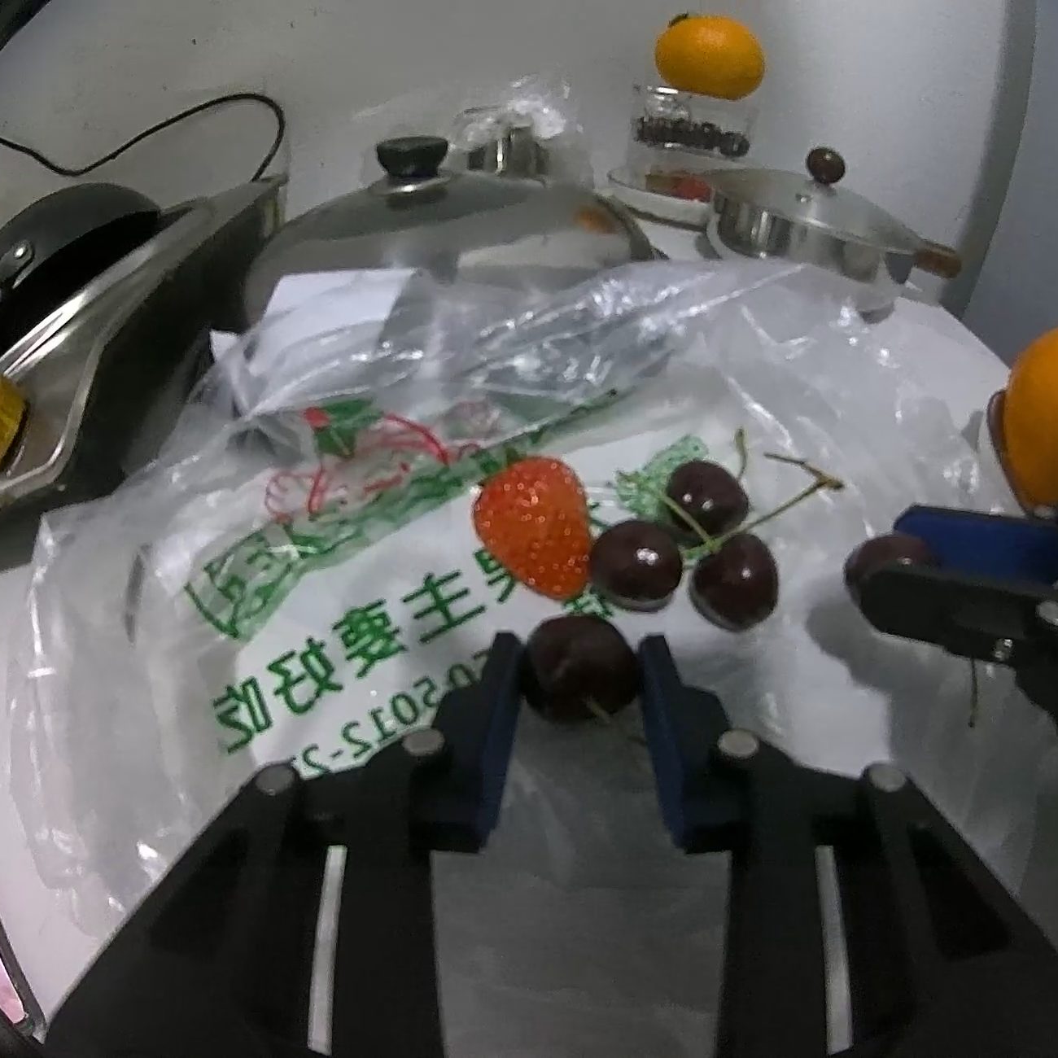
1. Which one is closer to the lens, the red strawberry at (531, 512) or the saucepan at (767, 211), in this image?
red strawberry
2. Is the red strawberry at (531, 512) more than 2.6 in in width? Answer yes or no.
No
